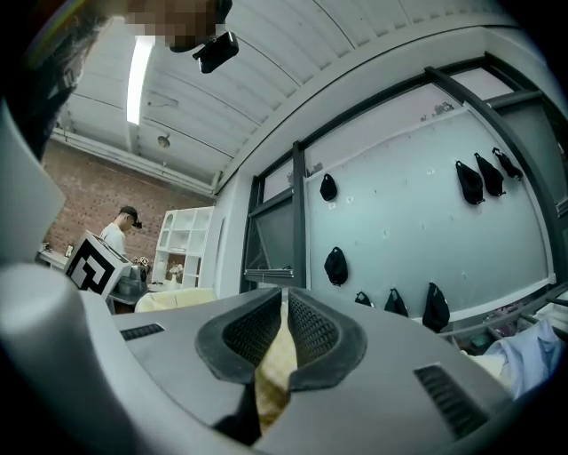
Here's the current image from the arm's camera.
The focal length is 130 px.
| distance from camera to the surface at x=172, y=177 | 193cm. |
| the surface at x=193, y=179 distance to camera | 217cm. |
| distance camera to the surface at x=336, y=201 | 102cm. |
| measured distance the surface at x=336, y=201 to the surface at x=212, y=249 | 158cm. |
| the surface at x=248, y=130 camera depth | 167cm. |
| the surface at x=232, y=244 distance from viewpoint | 165cm. |
| depth at the surface at x=212, y=249 | 163cm. |
